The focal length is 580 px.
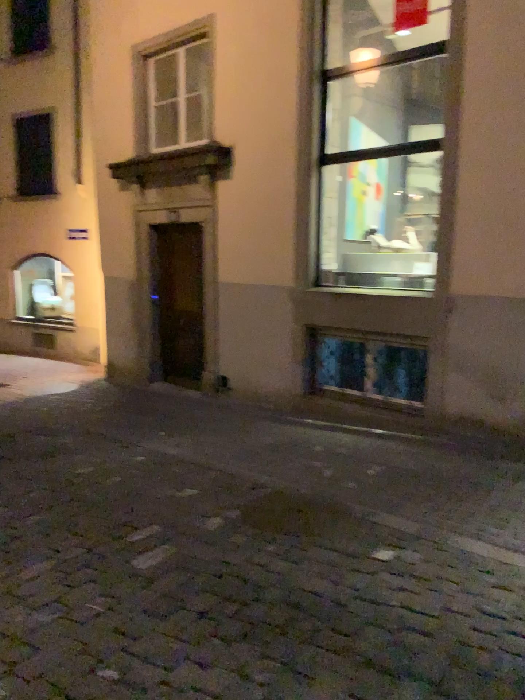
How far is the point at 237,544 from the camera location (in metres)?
3.26

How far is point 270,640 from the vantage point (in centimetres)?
232

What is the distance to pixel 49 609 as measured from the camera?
258cm

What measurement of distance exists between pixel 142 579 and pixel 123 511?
0.97 m

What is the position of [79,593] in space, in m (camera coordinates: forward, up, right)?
(2.72, -1.18, -0.85)

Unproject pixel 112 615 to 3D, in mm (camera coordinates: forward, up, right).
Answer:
(2529, -1189, -651)

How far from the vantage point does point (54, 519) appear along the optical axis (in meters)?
3.64

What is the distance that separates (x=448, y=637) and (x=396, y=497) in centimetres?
160

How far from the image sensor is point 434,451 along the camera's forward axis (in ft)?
15.9

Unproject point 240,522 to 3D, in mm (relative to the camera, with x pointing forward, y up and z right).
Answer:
(3570, -1107, -128)

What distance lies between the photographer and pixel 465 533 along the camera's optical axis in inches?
132

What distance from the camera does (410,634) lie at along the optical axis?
2.34 meters

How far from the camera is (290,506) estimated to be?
3832 millimetres

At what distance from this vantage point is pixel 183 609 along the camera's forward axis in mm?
2566

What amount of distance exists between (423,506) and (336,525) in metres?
0.65
